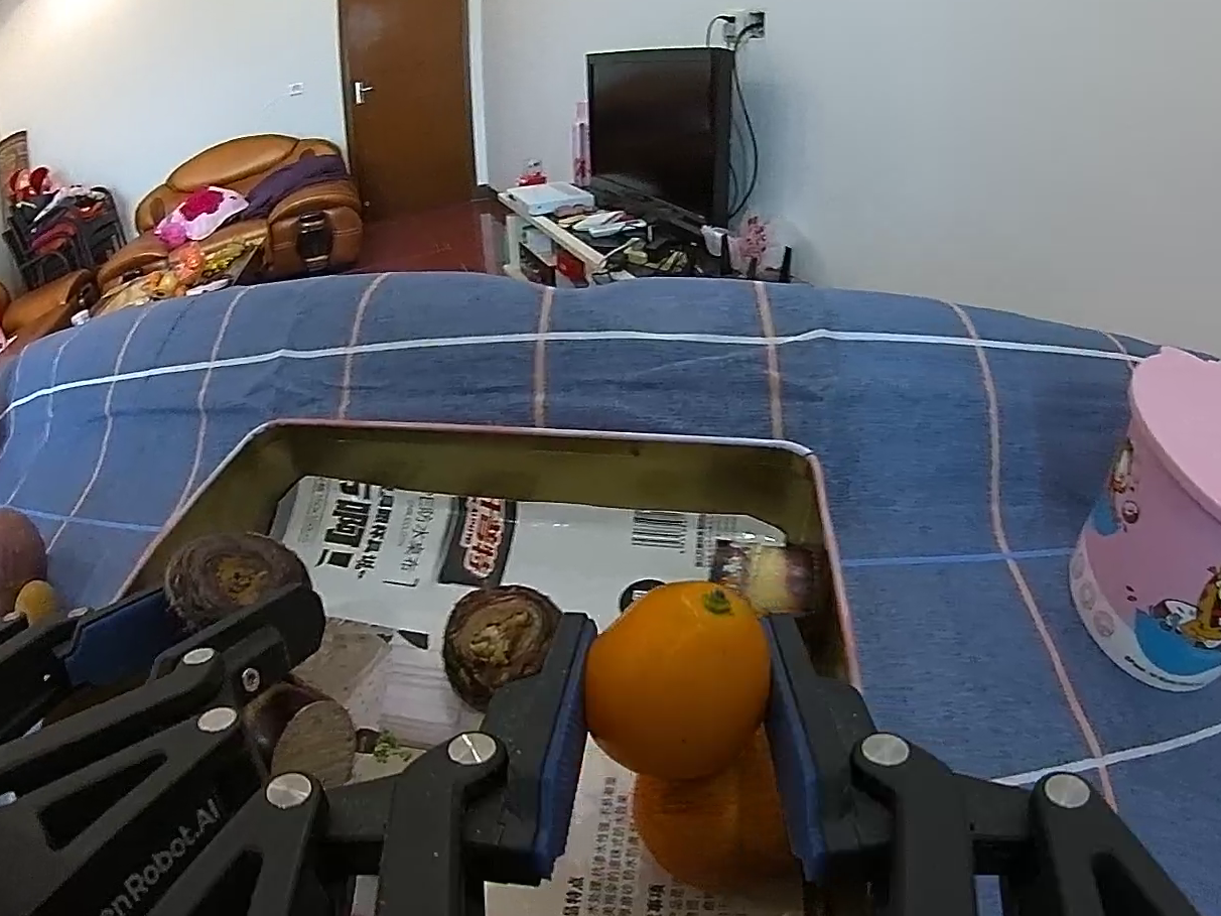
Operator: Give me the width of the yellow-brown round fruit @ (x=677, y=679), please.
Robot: Just about 3.0 centimetres.
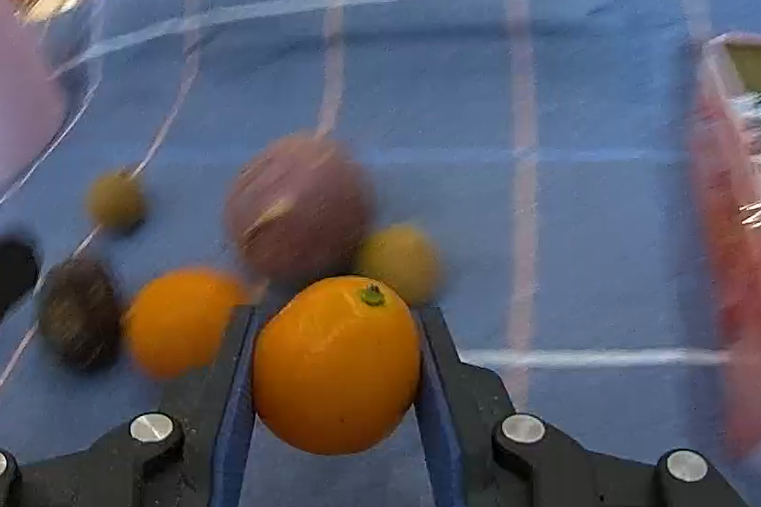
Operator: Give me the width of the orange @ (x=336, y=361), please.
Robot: Just about 3.0 centimetres.
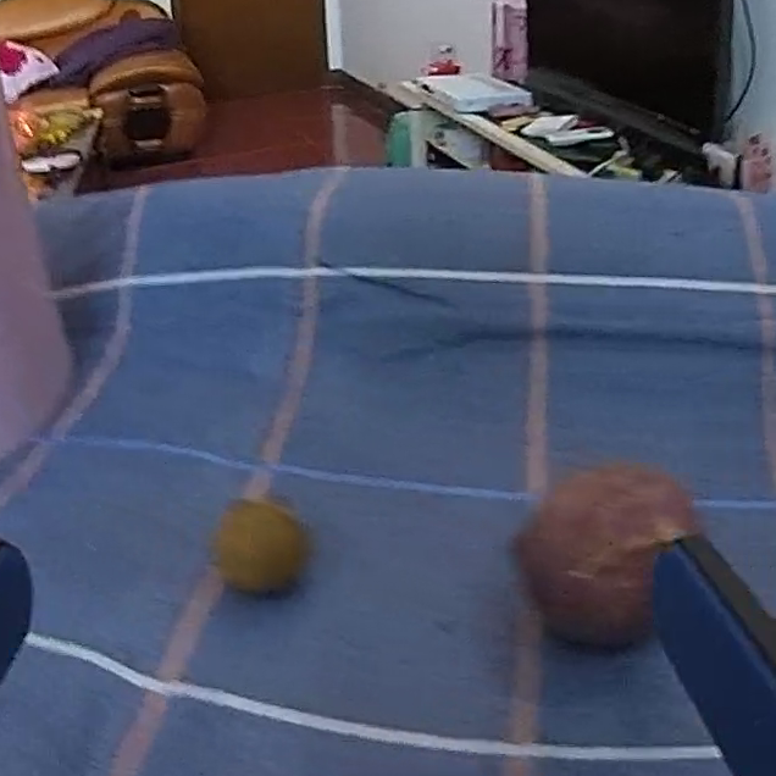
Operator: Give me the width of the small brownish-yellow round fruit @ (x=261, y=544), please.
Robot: Just about 2.6 centimetres.
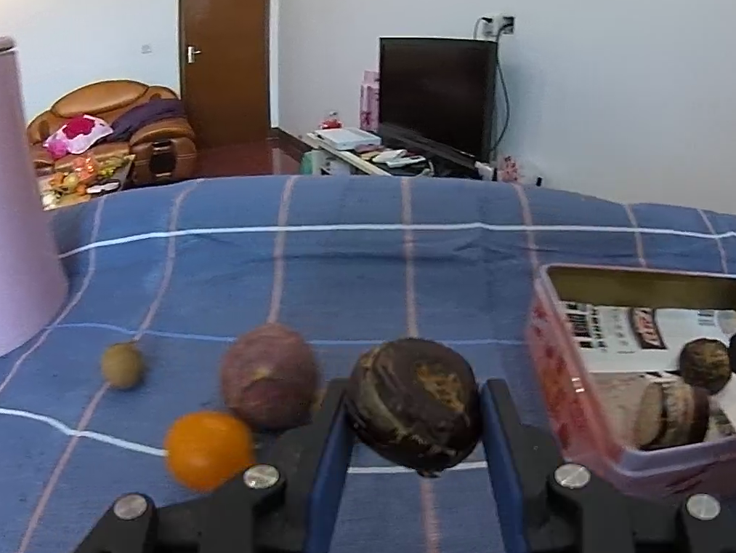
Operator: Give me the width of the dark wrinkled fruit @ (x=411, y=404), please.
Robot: Just about 3.4 centimetres.
